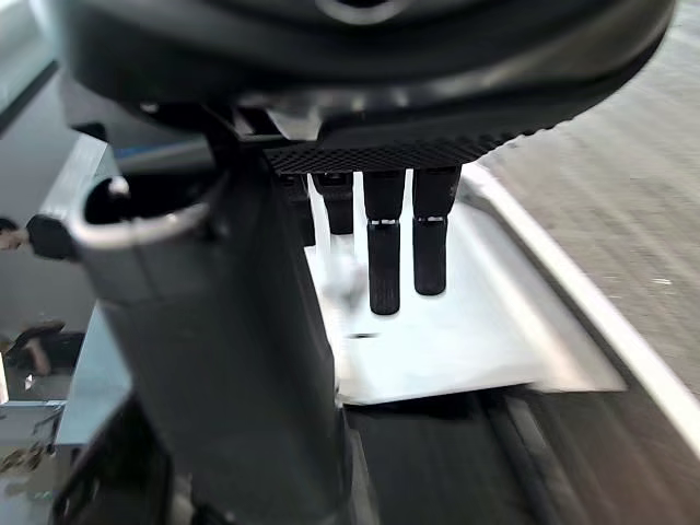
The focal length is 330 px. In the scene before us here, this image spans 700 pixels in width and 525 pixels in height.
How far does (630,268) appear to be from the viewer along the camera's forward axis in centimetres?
46.0

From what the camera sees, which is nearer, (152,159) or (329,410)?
(152,159)

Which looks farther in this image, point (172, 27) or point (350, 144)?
point (350, 144)

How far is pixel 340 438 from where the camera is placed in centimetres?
7.9

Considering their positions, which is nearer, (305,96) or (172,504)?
(305,96)

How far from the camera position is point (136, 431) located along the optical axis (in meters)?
0.076

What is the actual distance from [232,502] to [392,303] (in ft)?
0.341

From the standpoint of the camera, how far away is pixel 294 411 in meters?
0.062

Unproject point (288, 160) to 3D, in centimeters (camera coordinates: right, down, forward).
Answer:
(-1.5, -2.2, 7.0)

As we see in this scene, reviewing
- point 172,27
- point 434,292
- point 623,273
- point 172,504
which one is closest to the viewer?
point 172,27

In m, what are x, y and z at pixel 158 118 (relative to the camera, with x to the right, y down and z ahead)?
(-0.029, -0.021, 0.048)

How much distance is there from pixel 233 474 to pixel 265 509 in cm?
1.4

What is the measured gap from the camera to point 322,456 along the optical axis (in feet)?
0.229

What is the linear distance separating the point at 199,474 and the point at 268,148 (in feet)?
0.205

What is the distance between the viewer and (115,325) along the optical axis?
0.160 feet

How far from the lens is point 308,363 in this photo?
63 millimetres

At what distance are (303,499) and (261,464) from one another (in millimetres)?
17

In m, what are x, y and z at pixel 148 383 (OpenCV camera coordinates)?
(-0.033, 0.019, 0.053)

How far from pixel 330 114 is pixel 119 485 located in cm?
9.9

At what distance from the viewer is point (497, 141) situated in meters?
0.068

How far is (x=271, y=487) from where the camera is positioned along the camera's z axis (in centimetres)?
6.7

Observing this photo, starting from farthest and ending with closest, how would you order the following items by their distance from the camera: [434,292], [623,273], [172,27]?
[623,273] → [434,292] → [172,27]

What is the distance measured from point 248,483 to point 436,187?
111 millimetres
